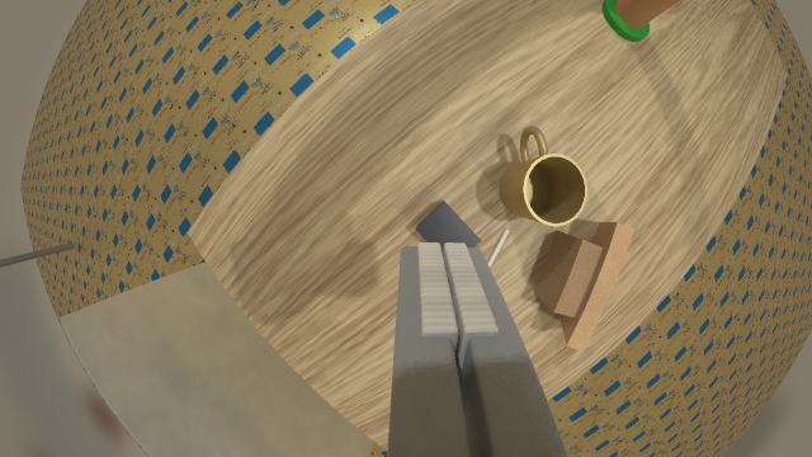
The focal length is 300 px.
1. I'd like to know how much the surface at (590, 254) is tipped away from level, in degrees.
0°
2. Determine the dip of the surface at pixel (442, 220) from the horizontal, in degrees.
0°
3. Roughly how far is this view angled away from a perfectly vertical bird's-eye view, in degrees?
9°
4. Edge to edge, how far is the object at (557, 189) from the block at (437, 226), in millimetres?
54 mm
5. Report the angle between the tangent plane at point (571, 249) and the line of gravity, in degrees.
1°
